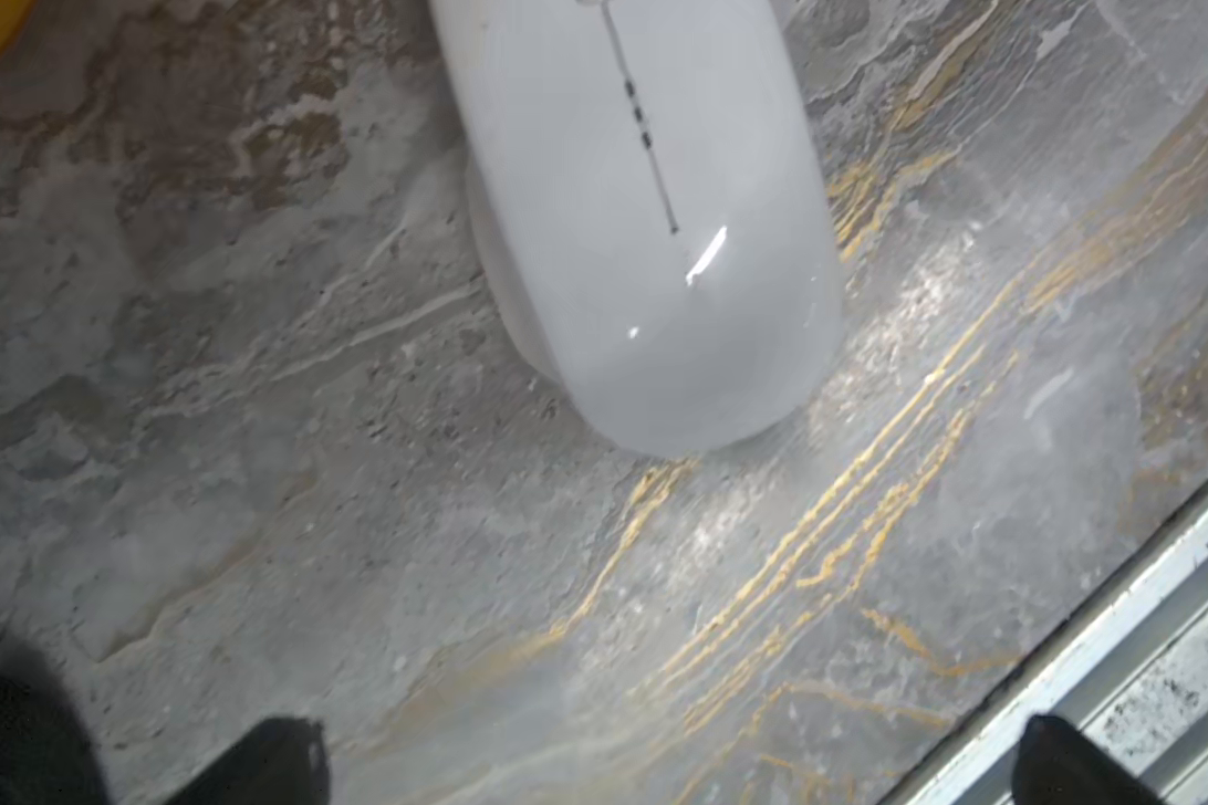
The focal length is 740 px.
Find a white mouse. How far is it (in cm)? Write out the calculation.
Position in the image: (651, 219)
Endpoints: (469, 175), (801, 99)
Apparent span = √((801 − 469)² + (175 − 99)²) = 341 px
True span ≈ 6.2 cm
Distance from the camera = focal length × true span / apparent span = 740 × 6.2 / 341 = 13.5 cm
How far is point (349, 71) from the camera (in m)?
0.147
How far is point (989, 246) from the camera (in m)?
0.158
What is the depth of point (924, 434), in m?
0.166
